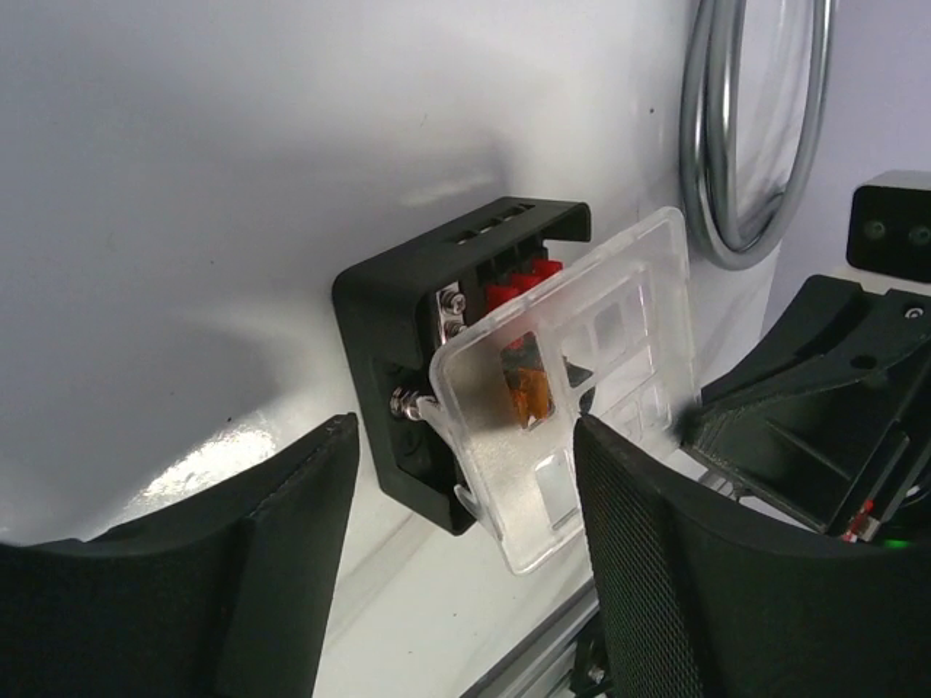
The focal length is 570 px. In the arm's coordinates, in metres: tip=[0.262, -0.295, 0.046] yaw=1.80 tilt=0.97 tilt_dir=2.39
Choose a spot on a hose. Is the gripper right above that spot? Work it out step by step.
Hose: at (735, 243)
Spot straight below the gripper: (442, 419)
Gap right in the picture ≈ 0.304 m
Gap up in the picture ≈ -0.006 m (measured in the arm's xy plane; from this camera angle, the point appears above the landing spot)
Picture right, in the arm's axes = (cos(yaw), sin(yaw)) = (cos(1.80), sin(1.80)) = (-0.227, 0.974)
Picture up, in the arm's axes = (-sin(yaw), cos(yaw)) = (-0.974, -0.227)
Move = gap right × picture right + gap up × picture up = 0.304 × (-0.227, 0.974) + (-0.006) × (-0.974, -0.227) = (-0.063, 0.297) m
Target = tip + move = (0.262, -0.295) + (-0.063, 0.297) = (0.199, 0.002) m
Length of the move = √((-0.063)² + 0.297²) = 0.304 m
Lined up (within 0.02 m)? 0.304 ≥ 0.02, so no
